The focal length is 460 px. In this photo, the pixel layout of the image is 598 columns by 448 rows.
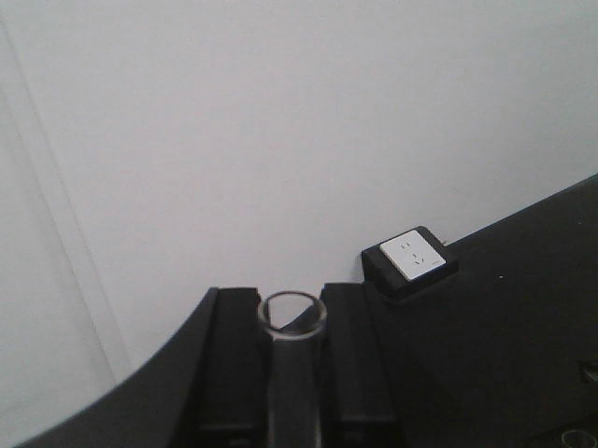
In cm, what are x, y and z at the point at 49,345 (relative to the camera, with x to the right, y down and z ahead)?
(-31.5, 18.8, 61.2)

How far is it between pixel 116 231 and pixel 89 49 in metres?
0.23

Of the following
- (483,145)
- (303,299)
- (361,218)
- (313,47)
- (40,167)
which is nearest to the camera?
(303,299)

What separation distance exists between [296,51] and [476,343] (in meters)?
0.50

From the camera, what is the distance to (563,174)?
1.07 m

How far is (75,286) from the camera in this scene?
612 millimetres

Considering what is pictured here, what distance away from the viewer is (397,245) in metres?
0.83

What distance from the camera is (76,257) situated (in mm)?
604

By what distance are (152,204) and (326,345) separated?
1.887 ft

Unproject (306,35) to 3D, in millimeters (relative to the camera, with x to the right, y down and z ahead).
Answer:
(25, -257, 706)

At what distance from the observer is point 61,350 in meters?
0.62

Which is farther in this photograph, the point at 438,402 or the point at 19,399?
the point at 19,399

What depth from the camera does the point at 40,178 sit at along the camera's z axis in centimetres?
56.8

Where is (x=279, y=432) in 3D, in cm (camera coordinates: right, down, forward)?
(-0.2, 4.7, 9.4)

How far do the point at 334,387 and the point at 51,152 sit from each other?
57.6 centimetres

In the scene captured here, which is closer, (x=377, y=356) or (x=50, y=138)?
(x=377, y=356)

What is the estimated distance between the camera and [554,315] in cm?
67.4

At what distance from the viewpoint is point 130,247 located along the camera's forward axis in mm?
638

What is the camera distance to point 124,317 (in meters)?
0.65

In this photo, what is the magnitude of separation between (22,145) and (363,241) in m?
0.55

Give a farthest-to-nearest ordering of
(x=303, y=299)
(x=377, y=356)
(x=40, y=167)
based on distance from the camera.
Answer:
(x=40, y=167), (x=303, y=299), (x=377, y=356)
